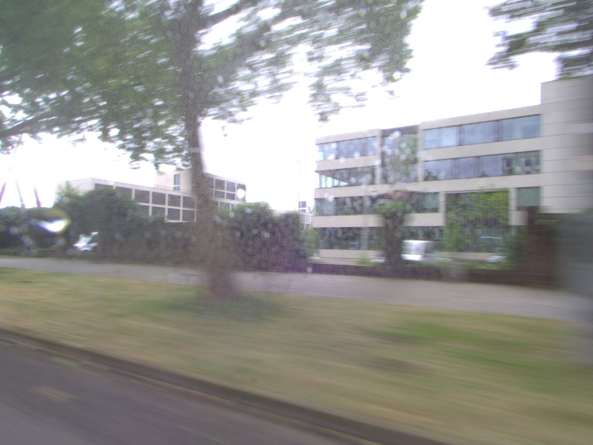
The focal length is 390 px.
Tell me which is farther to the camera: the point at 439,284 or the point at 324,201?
the point at 324,201

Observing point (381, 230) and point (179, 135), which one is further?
point (381, 230)

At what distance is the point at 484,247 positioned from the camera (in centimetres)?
4454

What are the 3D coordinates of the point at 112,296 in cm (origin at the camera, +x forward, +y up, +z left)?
(944, -172, 443)

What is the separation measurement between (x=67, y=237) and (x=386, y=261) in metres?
23.0

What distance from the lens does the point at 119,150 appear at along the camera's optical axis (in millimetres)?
22234

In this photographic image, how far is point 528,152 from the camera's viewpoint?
4292 centimetres

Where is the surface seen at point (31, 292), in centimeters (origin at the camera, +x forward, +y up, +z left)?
(1015, -173, 685)

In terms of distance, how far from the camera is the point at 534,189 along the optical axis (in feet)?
139

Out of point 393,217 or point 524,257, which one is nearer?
point 524,257

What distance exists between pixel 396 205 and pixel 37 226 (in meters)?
27.9

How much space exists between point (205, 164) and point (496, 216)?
145ft

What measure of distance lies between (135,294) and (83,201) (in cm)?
2059

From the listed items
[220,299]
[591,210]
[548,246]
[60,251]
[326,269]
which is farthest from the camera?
[60,251]

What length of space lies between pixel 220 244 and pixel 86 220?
24.2m

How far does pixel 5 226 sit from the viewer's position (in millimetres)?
31960

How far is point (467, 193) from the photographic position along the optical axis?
4631 centimetres

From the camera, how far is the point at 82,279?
43.7ft

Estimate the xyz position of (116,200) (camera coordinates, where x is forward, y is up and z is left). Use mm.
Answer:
(24628, 1292, 11216)

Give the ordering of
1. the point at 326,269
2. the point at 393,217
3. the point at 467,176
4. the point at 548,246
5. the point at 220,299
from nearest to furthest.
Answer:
1. the point at 220,299
2. the point at 548,246
3. the point at 393,217
4. the point at 326,269
5. the point at 467,176

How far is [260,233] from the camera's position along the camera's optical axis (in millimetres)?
18667

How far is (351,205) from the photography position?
54531mm

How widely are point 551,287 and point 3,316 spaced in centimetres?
1418
